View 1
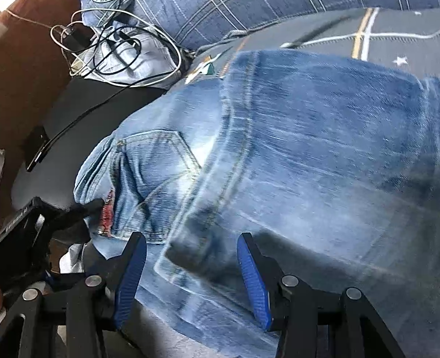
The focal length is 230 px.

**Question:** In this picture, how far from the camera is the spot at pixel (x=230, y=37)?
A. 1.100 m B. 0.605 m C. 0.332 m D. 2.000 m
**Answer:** C.

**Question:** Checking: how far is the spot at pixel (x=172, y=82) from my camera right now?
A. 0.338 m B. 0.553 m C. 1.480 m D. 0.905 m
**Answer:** A.

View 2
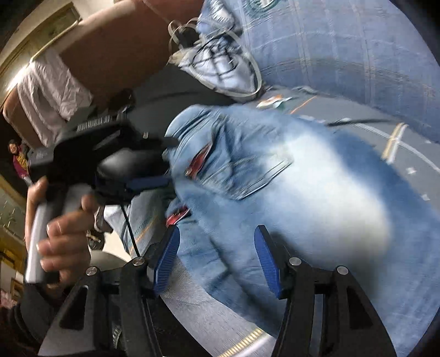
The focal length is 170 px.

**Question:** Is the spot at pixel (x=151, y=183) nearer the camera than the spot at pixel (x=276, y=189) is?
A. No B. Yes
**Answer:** A.

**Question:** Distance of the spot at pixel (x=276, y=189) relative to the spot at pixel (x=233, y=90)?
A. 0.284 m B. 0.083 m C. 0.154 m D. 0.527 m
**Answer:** A.

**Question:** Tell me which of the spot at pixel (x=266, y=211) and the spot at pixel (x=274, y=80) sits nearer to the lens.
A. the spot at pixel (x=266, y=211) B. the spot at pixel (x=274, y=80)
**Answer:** A.

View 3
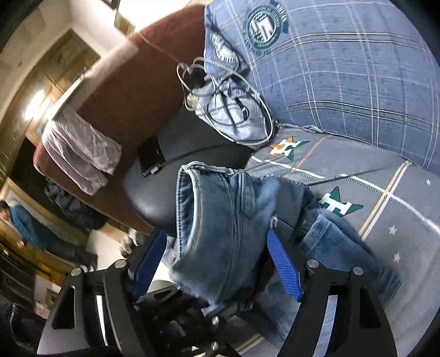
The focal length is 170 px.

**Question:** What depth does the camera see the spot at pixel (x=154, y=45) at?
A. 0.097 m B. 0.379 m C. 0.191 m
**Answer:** B.

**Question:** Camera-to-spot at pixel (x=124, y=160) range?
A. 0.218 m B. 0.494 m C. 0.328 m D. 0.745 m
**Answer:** B.

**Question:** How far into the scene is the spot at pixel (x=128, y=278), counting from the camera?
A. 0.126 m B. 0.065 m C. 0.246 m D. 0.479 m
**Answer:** B.

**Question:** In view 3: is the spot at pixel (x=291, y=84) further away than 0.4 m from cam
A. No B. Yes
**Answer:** A.

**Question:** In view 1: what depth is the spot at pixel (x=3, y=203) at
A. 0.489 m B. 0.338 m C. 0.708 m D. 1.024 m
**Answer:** B.

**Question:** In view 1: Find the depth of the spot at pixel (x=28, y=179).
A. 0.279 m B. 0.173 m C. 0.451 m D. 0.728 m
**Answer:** A.

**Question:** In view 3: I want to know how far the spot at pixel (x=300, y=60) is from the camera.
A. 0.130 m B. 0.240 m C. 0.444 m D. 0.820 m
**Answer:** B.

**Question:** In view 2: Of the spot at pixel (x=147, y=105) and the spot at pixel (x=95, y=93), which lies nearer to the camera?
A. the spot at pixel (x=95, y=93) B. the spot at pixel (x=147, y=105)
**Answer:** B.

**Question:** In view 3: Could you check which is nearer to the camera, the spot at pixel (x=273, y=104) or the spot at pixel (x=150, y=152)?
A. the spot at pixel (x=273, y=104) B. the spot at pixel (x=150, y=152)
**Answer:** A.

